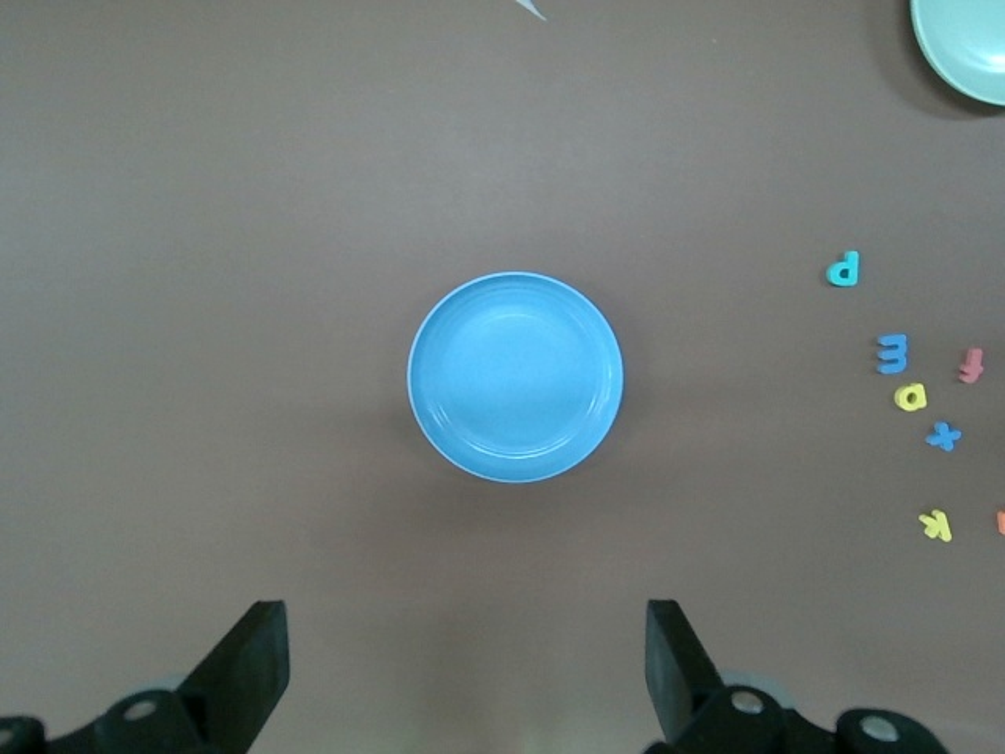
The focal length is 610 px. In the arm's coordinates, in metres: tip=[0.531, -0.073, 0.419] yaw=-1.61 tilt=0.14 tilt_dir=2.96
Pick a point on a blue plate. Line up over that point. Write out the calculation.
Blue plate: at (515, 379)
Spot straight below the gripper: (504, 351)
Gap right in the picture ≈ 0.010 m
Gap up in the picture ≈ -0.027 m
Picture right, in the arm's axes = (cos(yaw), sin(yaw)) = (cos(-1.61), sin(-1.61)) = (-0.039, -0.999)
Picture up, in the arm's axes = (-sin(yaw), cos(yaw)) = (0.999, -0.039)
Move = gap right × picture right + gap up × picture up = 0.010 × (-0.039, -0.999) + (-0.027) × (0.999, -0.039) = (-0.027, -0.009) m
New position = tip + move = (0.531, -0.073) + (-0.027, -0.009) = (0.504, -0.082) m
Length of the move = √((-0.027)² + (-0.009)²) = 0.028 m
Already lined up (within 0.02 m)? 0.028 ≥ 0.02, so no
